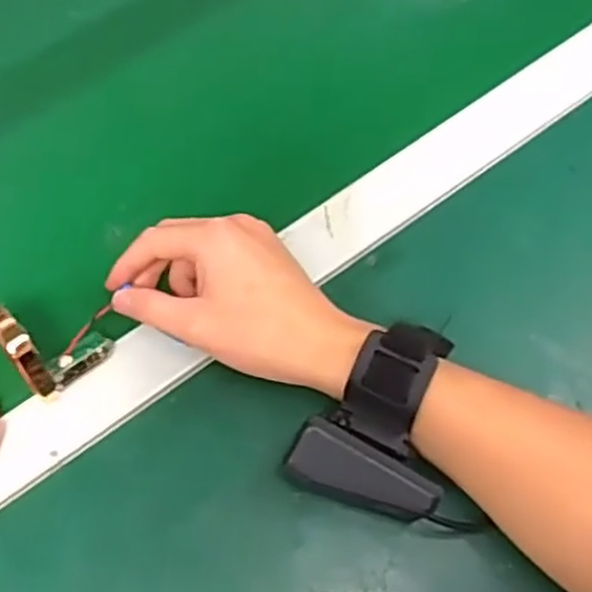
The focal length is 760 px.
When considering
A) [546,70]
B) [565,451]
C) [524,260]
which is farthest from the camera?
[546,70]

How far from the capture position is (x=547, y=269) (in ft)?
1.56

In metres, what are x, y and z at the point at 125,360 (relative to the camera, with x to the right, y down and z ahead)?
(-0.095, 0.036, 0.416)

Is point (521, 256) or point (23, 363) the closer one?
point (23, 363)

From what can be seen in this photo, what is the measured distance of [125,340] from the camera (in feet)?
1.38

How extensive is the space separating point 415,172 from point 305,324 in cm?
15.5

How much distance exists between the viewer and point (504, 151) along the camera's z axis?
0.50 metres

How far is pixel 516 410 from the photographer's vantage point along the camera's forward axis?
37.5 cm

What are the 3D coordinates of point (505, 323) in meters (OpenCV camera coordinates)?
(0.117, 0.015, 0.456)

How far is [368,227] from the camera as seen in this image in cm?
46.7

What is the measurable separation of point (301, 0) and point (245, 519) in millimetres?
392

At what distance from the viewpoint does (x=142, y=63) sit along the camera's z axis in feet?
1.74

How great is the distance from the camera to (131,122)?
1.685ft

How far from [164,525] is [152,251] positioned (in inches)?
5.56

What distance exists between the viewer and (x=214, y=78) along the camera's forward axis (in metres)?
0.54

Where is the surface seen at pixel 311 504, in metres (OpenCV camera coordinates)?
(0.006, 0.105, 0.397)

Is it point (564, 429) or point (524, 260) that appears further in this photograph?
point (524, 260)

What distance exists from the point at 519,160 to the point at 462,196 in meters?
0.05

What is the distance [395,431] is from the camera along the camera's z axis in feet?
1.23

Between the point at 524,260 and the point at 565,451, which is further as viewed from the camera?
the point at 524,260

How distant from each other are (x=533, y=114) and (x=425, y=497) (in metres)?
0.27

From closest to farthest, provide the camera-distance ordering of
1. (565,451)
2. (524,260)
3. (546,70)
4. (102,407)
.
(565,451) → (102,407) → (524,260) → (546,70)

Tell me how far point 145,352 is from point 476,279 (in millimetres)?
198
